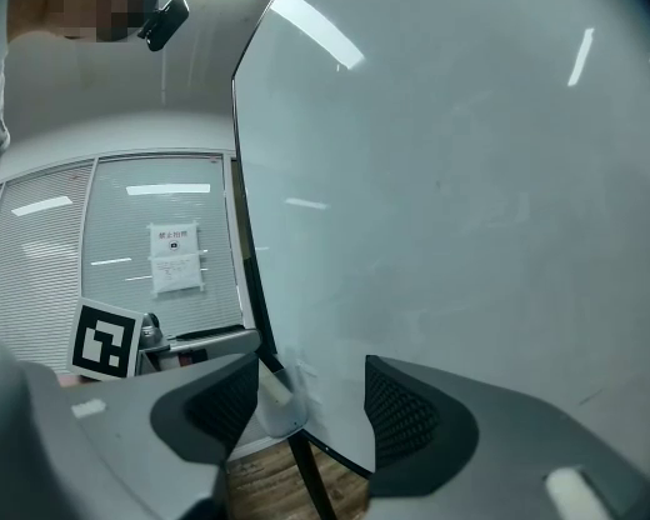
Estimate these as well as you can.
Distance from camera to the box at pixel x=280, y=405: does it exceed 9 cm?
Yes.
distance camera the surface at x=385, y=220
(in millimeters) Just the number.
130
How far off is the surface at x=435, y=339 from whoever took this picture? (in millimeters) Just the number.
108
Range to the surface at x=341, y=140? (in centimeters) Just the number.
15.1
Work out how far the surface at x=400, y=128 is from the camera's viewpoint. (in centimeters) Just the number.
11.2
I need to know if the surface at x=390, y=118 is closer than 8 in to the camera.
Yes.
